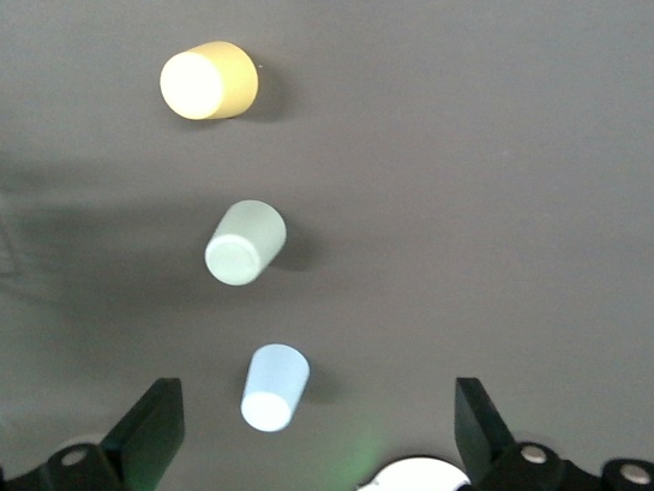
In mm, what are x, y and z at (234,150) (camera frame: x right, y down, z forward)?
(-101, -104, 507)

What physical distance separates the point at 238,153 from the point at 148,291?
0.720 feet

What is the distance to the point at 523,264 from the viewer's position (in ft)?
1.728

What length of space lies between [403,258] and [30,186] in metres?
0.445

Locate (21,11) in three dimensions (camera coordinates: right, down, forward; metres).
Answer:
(-0.311, -0.238, 0.470)

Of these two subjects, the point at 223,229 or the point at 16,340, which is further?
the point at 16,340

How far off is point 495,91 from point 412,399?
397 mm

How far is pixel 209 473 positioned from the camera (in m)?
0.711

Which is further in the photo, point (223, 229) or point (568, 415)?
point (568, 415)

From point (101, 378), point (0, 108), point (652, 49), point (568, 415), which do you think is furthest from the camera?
point (101, 378)

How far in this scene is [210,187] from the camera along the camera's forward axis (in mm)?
527

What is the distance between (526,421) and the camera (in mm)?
615

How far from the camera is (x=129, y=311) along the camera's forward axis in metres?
0.605

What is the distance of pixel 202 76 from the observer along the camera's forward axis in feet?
1.300

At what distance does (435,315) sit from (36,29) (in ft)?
1.759

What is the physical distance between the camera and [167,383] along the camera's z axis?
150 mm

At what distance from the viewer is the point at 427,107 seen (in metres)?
0.468

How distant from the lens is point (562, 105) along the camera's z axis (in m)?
0.453

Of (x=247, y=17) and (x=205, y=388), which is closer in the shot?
(x=247, y=17)

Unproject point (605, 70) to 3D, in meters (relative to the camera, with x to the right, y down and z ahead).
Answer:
(0.272, -0.171, 0.436)

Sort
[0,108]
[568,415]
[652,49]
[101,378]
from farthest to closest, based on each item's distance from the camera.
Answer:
[101,378] > [568,415] > [0,108] > [652,49]

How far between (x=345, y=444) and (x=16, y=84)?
602mm

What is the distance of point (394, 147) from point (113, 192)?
326 mm
